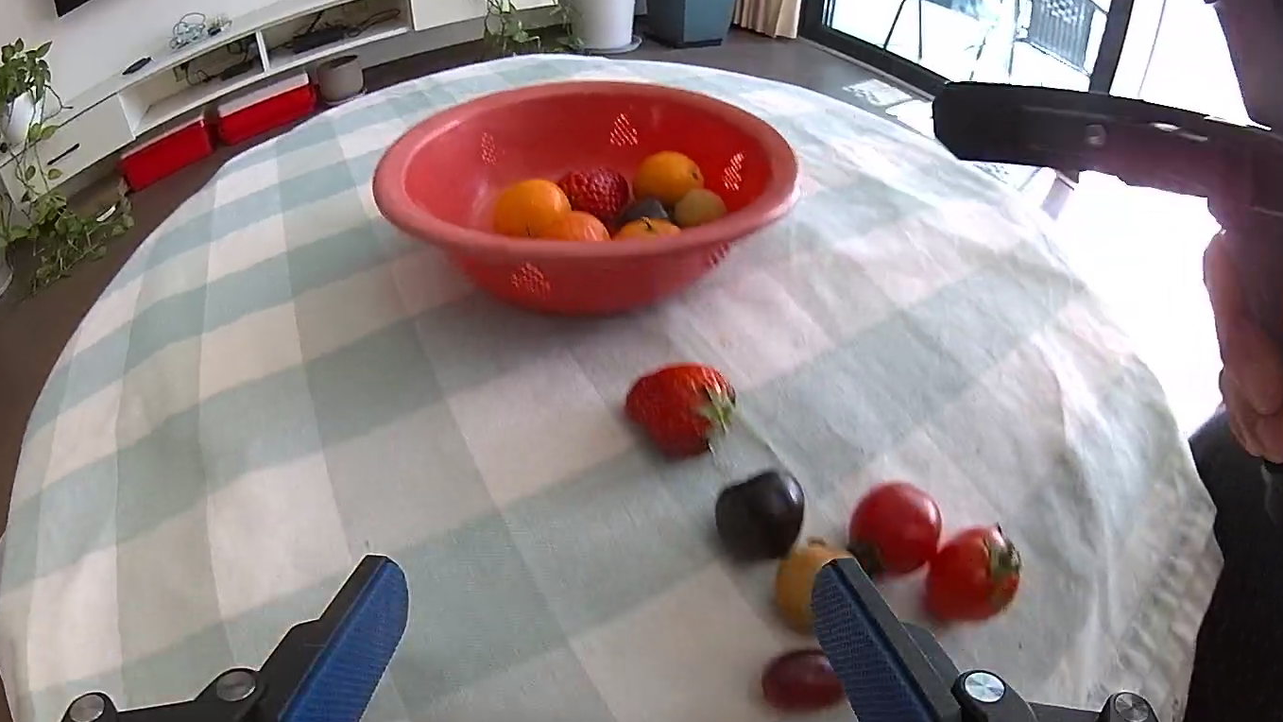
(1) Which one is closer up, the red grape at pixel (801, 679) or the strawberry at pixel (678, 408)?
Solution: The red grape.
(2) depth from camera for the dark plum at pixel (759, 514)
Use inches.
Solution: 6.6 inches.
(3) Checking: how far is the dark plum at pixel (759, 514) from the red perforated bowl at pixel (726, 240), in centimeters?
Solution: 9.5 centimeters.
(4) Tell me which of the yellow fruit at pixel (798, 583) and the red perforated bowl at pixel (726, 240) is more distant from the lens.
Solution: The red perforated bowl.
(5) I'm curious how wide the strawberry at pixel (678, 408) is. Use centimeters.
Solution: 3.3 centimeters.
